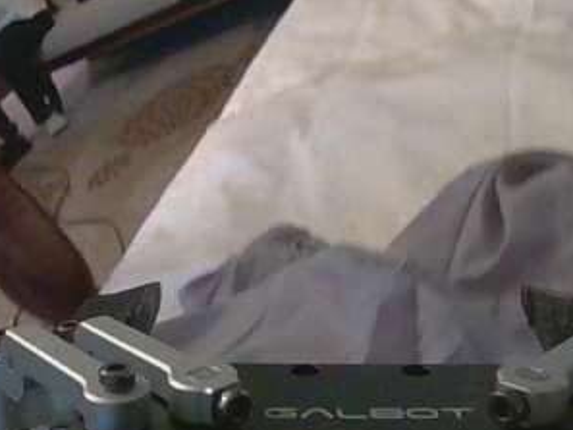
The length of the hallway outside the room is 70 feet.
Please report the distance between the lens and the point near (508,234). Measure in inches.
14.6 in
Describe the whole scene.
A crumpled grayish cloth lies on a broad white surface, just beyond a metal gripper marked GALBOT. At the upper left, a person's dark-clothed legs and a light shoe can be seen on a brownish floor. A rounded brown object is at the left edge.
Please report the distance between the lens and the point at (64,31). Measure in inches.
143.8 in
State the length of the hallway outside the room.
70 feet
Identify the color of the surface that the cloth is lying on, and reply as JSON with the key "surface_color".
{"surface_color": "white"}
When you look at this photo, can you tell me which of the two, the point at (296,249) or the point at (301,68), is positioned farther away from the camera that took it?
the point at (301,68)
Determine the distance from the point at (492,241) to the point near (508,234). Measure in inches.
0.3 in
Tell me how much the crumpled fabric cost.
The photo doesn't show what the fabric cost, so I can't tell.
